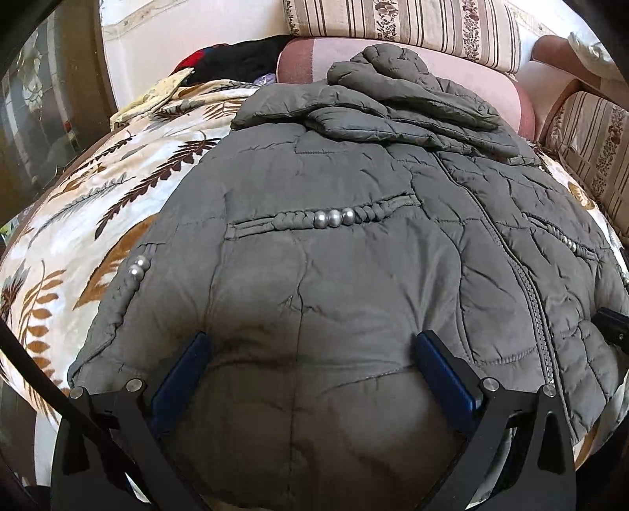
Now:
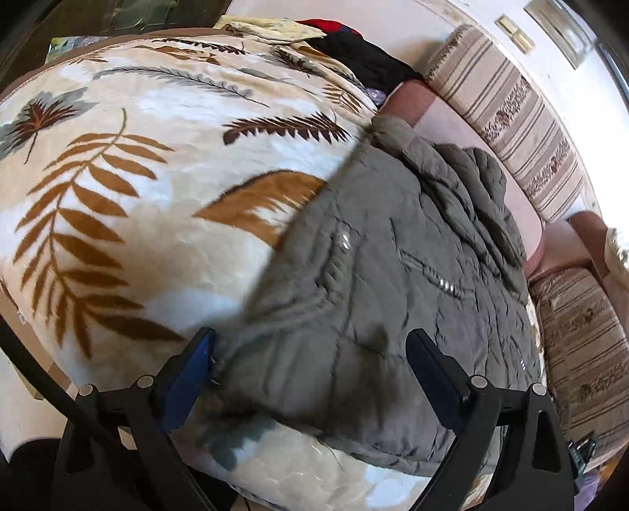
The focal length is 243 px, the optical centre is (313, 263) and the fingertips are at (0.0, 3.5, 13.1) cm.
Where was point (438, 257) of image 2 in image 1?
[311, 191]
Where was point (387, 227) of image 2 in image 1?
[213, 209]
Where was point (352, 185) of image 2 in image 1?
[176, 195]
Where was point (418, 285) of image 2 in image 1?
[262, 250]
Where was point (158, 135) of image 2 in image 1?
[60, 265]
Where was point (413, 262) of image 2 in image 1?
[256, 224]
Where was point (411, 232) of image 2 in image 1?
[251, 192]
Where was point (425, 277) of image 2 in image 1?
[279, 231]
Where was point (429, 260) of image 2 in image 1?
[285, 205]
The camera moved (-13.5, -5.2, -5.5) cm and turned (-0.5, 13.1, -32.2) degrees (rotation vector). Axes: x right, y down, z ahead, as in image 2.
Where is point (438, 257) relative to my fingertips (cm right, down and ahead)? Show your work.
Match in image 1: (311, 191)
Lens distortion: too large to triangulate
Estimated depth ≈ 22.4 cm
Right of the camera ≈ 12.7 cm
Down from the camera ≈ -0.6 cm
Offset = (right, down, depth) - fingertips = (12.7, -0.6, 22.4) - (0.0, 3.5, 13.1) = (12.7, -4.1, 9.3) cm
Between the fingers? no
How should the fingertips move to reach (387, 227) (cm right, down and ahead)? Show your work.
Match in image 1: (213, 209)
Lens distortion: small
With the camera's turn undone = (213, 209) rotated by (0.5, -13.1, 32.2) degrees = (196, 134)
Shift in x = 196 - 387 = -191 px
Pixels from centre = 196 - 313 = -117 px
Depth = (focal length · move right - pixels from centre · move ahead) / shift = (243 · (-13.5) - (-117) · (-5.5)) / (-191) = (-3280.5 - 643.5) / (-191) = -3924 / (-191) = 20.5 cm
Right of the camera ≈ 6.5 cm
Down from the camera ≈ -3.2 cm
Offset = (right, down, depth) - fingertips = (6.5, -3.2, 20.5) - (0.0, 3.5, 13.1) = (6.5, -6.7, 7.4) cm
Between the fingers? no
